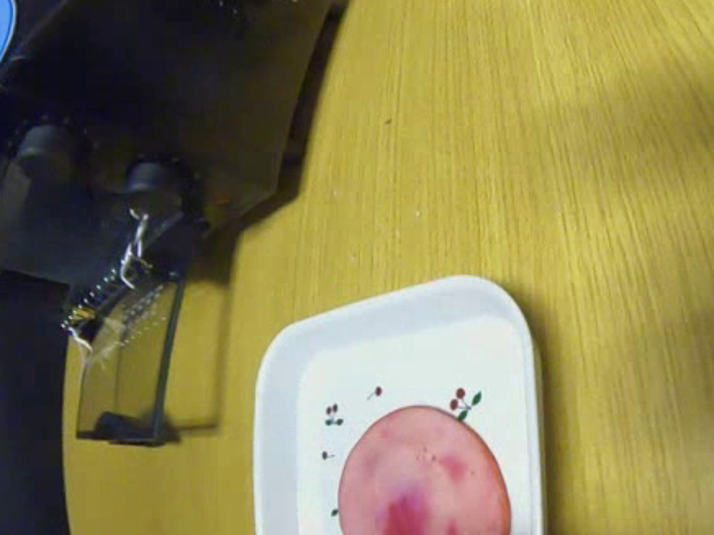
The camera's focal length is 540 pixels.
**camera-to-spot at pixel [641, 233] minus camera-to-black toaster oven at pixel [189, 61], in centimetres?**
around -12.7 cm

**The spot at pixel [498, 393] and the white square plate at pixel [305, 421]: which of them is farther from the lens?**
the white square plate at pixel [305, 421]

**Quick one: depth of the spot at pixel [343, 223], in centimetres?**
around 28.1 cm

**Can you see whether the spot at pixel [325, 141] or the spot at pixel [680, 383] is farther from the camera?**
the spot at pixel [325, 141]

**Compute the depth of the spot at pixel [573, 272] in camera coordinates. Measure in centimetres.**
around 16.6 cm

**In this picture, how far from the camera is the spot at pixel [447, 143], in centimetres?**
around 23.9 cm

